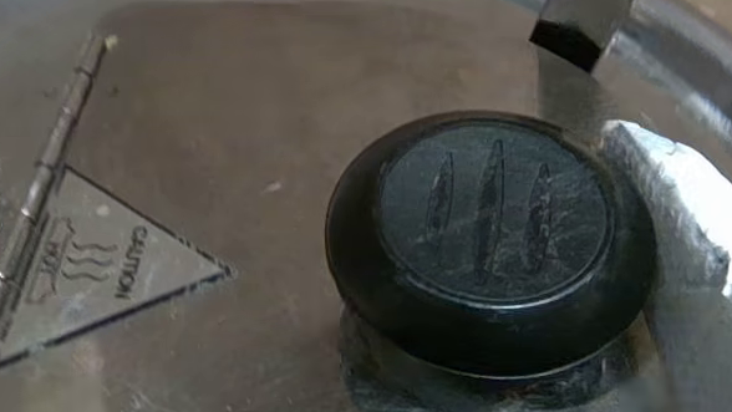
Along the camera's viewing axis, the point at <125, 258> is 14cm out.
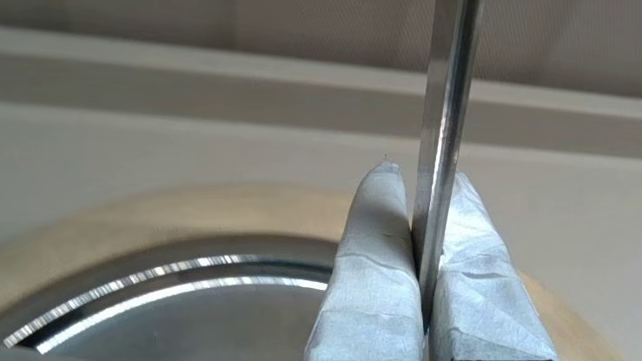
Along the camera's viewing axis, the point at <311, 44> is 29cm out.
